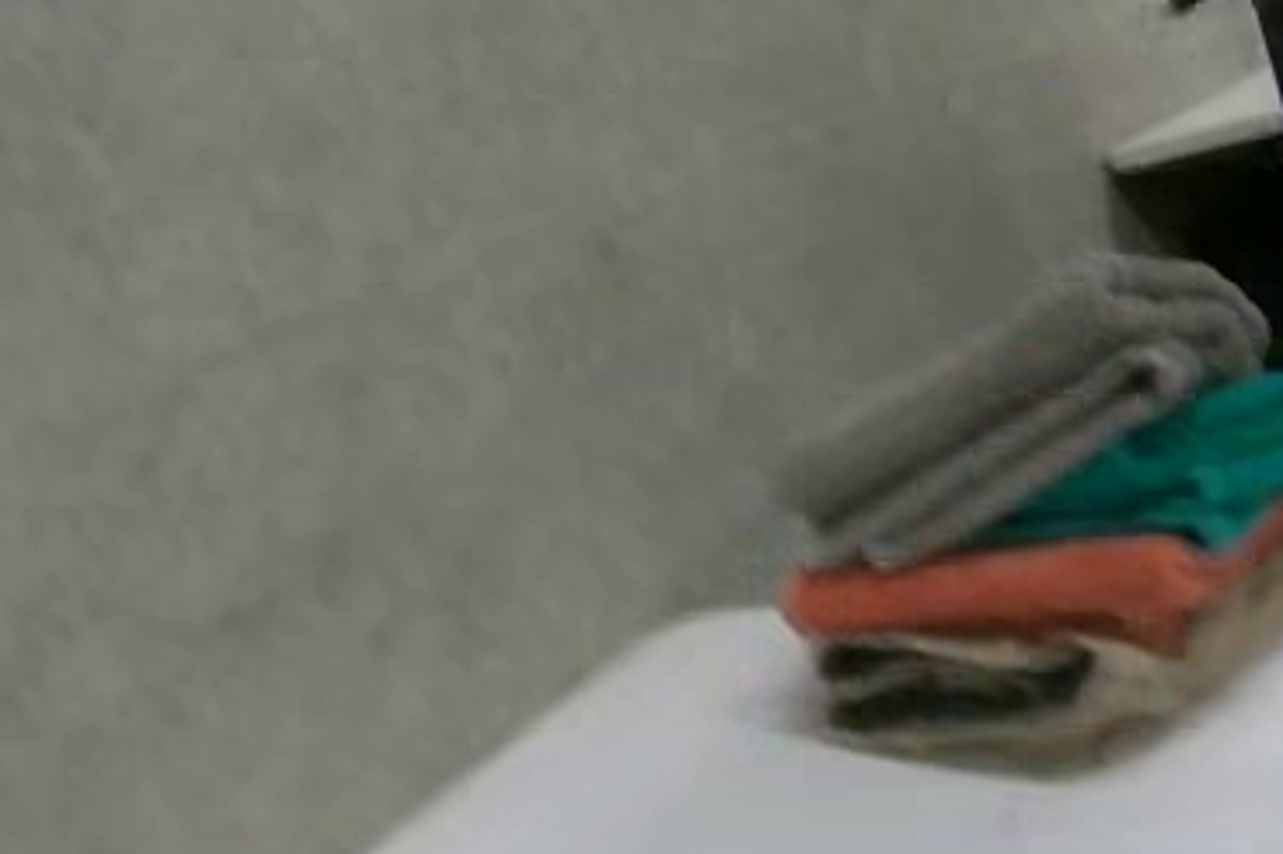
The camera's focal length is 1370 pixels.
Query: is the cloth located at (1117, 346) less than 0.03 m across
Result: No
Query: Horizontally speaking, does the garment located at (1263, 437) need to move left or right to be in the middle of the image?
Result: Left
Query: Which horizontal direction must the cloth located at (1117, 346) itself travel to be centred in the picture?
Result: Left
